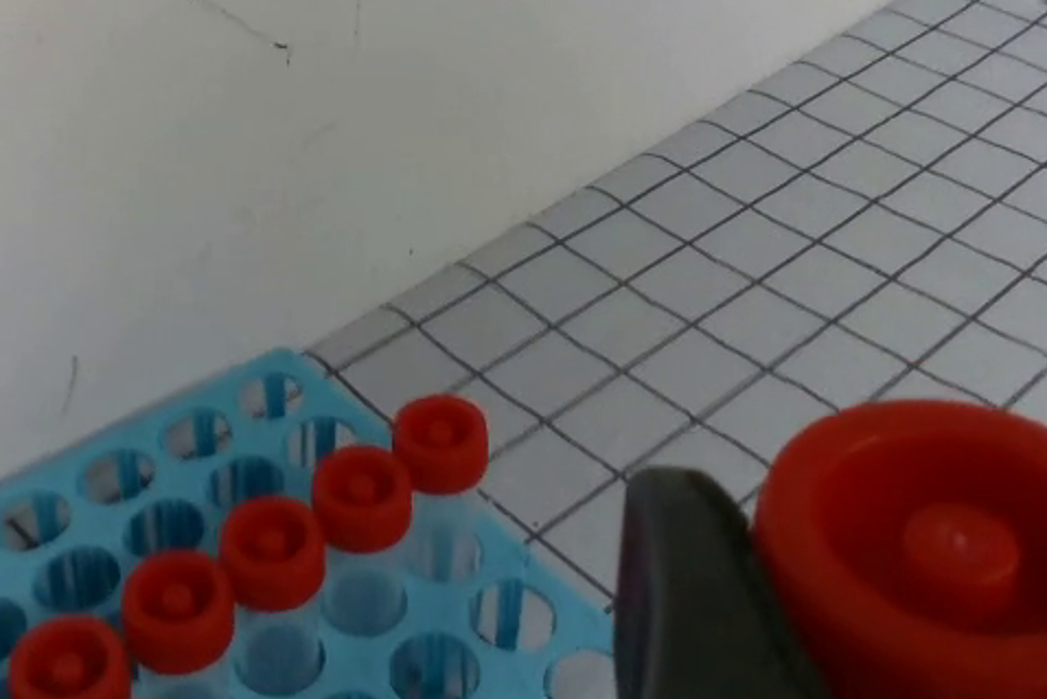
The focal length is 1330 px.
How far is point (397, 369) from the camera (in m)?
0.580
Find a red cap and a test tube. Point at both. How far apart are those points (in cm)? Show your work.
Red cap: pixel (178, 597), depth: about 34.9 cm
Test tube: pixel (270, 540), depth: about 36.6 cm
Gap in the image plane: about 2.5 cm
Depth gap = 36.6 - 34.9 = 1.7 cm
Total distance = sqrt(gap in the image plane^2 + depth gap^2) = sqrt(2.5^2 + 1.7^2) = 3.0 cm
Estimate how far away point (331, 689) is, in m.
0.382
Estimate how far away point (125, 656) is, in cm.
33.9
